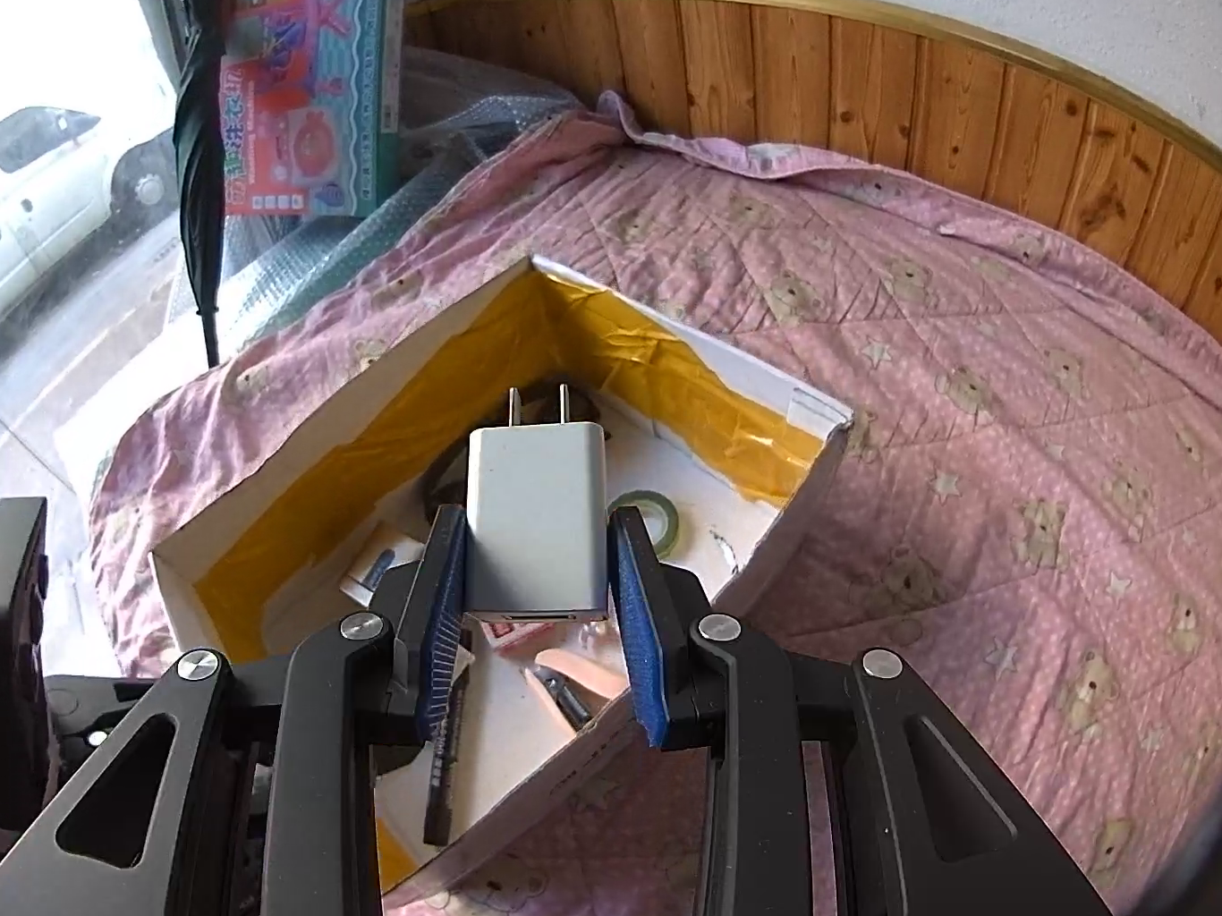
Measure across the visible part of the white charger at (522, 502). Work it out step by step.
Actual span ≈ 2.9 cm
Edge pixels: (467, 503), (605, 502)
Apparent span = sqrt((605 - 467)^2 + (503 - 502)^2) = 138 px
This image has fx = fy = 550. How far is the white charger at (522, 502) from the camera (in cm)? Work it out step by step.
Distance = focal length * actual span / apparent span = 550 * 2.9 / 138 = 11.6 cm
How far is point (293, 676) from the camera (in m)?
0.06
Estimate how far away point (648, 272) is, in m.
0.47
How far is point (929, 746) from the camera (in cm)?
4.7
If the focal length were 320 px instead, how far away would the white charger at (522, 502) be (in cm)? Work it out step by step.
Distance = focal length * actual span / apparent span = 320 * 2.9 / 138 = 6.7 cm
